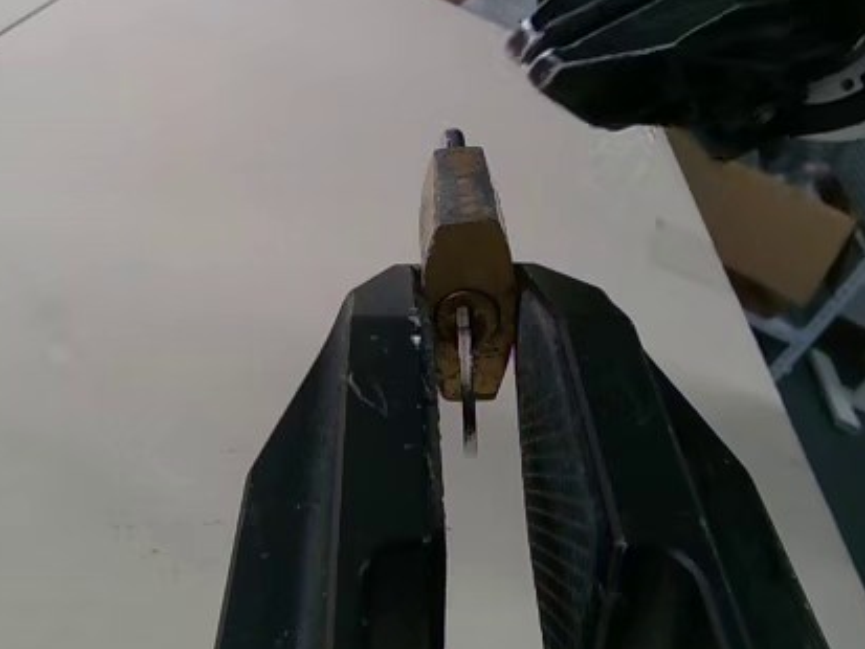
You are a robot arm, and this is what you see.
Measured from the camera, the brass padlock is ten centimetres away.
The width of the brass padlock is one centimetre.
